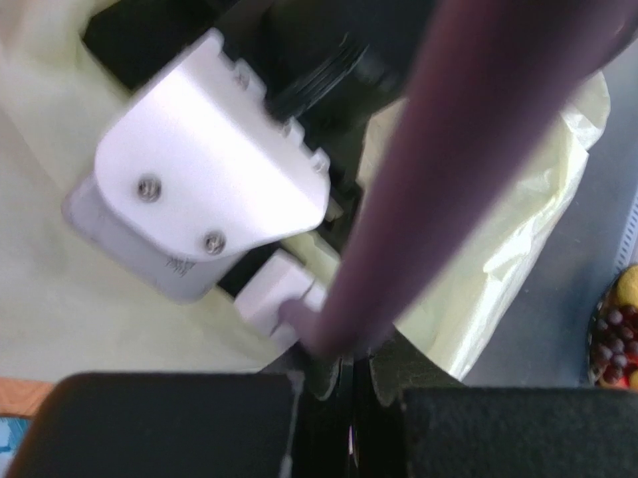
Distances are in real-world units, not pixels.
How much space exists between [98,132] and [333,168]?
0.162 meters

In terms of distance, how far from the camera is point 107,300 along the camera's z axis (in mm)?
291

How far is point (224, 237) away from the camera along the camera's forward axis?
131 millimetres

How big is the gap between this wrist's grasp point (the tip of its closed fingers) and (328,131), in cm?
6.8

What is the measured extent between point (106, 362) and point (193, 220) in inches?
8.44

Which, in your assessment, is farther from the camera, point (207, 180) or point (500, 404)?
point (207, 180)

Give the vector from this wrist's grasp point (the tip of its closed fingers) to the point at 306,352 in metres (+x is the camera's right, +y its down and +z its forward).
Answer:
(-0.016, 0.003, -0.058)

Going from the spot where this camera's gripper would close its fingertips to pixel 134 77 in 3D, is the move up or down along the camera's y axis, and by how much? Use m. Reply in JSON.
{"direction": "up", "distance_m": 0.078}

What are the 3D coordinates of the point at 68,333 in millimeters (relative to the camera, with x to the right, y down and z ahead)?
(-157, 60, 284)

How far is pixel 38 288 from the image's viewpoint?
0.273 metres

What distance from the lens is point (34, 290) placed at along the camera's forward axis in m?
0.272

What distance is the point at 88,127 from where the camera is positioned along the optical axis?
26.1cm

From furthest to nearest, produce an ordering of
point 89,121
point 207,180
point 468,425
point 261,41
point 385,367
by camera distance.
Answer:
1. point 89,121
2. point 261,41
3. point 207,180
4. point 385,367
5. point 468,425

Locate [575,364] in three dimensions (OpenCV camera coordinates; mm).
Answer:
(388, 190, 612)

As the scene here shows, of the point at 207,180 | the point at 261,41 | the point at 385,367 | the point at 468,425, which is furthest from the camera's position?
the point at 261,41

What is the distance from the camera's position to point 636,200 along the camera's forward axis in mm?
649

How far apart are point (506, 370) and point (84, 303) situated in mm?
470

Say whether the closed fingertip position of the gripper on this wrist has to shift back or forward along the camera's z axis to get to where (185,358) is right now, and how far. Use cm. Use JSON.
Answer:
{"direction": "forward", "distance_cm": 16.4}

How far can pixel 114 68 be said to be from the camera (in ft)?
0.516

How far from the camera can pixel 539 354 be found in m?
0.559

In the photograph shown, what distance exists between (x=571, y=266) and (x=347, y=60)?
565mm

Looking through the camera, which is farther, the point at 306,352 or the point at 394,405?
the point at 306,352

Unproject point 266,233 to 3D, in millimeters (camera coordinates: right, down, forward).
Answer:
(-15, -2, 133)

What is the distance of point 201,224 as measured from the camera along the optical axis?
0.424ft

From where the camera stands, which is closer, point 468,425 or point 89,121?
point 468,425

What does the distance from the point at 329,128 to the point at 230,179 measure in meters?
0.060

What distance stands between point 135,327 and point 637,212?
0.744m
